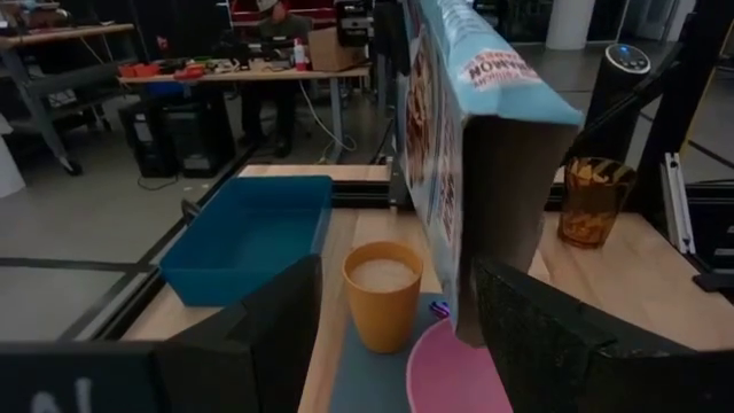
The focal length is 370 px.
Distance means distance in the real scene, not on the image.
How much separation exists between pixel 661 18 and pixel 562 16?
3.901 feet

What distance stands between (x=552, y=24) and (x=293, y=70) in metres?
4.190

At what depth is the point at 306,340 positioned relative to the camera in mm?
87

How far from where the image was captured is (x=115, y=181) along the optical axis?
9.621ft

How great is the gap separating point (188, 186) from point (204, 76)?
2.709 ft

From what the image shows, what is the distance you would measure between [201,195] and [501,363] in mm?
2872

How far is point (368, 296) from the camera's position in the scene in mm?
340

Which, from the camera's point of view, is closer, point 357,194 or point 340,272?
point 340,272

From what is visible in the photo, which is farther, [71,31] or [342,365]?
[71,31]

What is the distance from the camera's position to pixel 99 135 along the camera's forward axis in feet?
12.538

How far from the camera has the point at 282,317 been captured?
0.069m

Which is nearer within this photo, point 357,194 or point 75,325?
point 357,194

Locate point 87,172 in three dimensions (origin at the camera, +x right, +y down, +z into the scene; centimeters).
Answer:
(-237.3, -31.5, 309.7)

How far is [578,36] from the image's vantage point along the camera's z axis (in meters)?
5.001

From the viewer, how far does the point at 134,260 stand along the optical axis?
2.040m

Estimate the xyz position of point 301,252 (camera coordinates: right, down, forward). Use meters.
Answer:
(-0.105, 0.065, 0.569)

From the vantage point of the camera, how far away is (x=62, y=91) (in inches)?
121.12

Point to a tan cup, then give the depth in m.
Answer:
(382,294), 0.337 m
